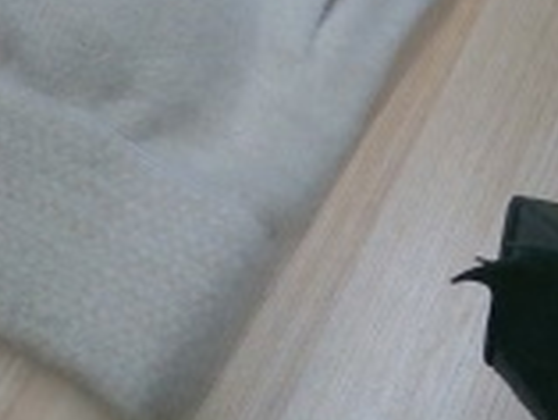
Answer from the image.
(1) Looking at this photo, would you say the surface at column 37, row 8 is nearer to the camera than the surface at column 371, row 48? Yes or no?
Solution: yes
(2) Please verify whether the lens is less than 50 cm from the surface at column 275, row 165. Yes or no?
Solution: yes
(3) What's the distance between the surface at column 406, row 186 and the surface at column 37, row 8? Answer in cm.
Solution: approximately 9.9 cm
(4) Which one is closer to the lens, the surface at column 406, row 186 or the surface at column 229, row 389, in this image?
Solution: the surface at column 229, row 389
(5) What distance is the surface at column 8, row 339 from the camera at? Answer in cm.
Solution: approximately 15.0 cm
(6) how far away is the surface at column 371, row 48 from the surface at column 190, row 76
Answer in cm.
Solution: approximately 5.6 cm
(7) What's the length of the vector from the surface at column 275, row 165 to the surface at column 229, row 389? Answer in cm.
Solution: approximately 5.3 cm
